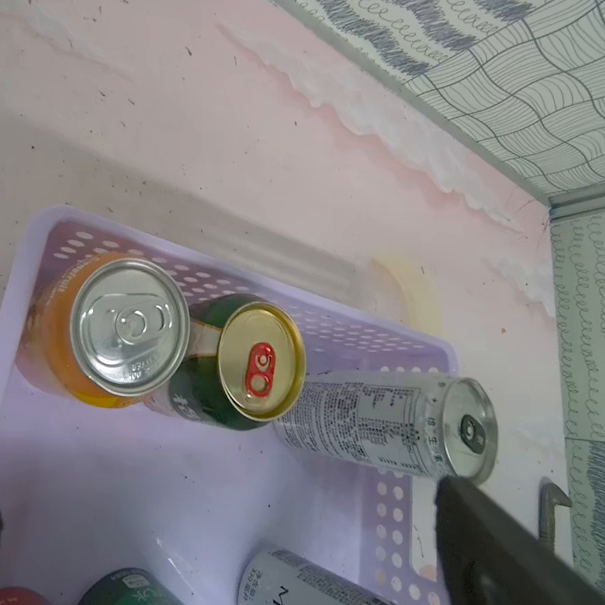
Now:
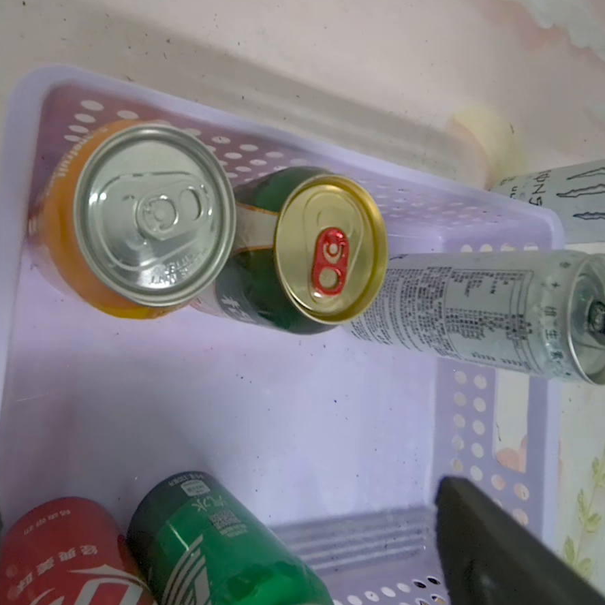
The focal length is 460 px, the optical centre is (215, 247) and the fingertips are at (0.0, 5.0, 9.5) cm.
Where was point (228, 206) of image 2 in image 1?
[184, 321]
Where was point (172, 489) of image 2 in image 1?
[114, 583]
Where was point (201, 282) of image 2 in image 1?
[159, 379]
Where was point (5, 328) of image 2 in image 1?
out of view
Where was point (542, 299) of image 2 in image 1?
[425, 411]
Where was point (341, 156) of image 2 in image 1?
[276, 287]
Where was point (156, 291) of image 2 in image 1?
[124, 384]
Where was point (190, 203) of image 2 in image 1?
[156, 317]
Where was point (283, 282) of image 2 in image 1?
[222, 384]
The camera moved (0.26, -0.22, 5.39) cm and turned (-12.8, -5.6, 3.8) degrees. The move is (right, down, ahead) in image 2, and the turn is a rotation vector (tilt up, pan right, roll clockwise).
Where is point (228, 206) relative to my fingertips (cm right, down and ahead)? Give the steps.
Same point in image 1: (184, 321)
Lens distortion: small, but non-square pixels can throw off triangulation
Estimated depth ≈ 15.9 cm
Right of the camera = (x - centre x) × depth / focal length = (228 - 215) × 15.9 / 460 = 0.4 cm
Down from the camera = (y - centre y) × depth / focal length = (206 - 247) × 15.9 / 460 = -1.4 cm
Offset = (right, down, depth) - fingertips = (0.4, -1.4, 15.9) - (0.0, 5.0, 9.5) = (0.4, -6.4, 6.4) cm
Would closing now pinch that exact spot? no
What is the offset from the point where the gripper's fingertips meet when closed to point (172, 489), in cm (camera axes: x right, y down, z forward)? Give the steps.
Same point in image 1: (114, 583)
Lens distortion: small, but non-square pixels can throw off triangulation
Estimated depth ≈ 24.5 cm
Right of the camera ≈ -2.3 cm
Down from the camera ≈ 12.1 cm
Offset = (right, down, depth) - fingertips = (-2.3, 12.1, 24.5) - (0.0, 5.0, 9.5) = (-2.3, 7.1, 15.0) cm
Would closing now pinch that exact spot? no
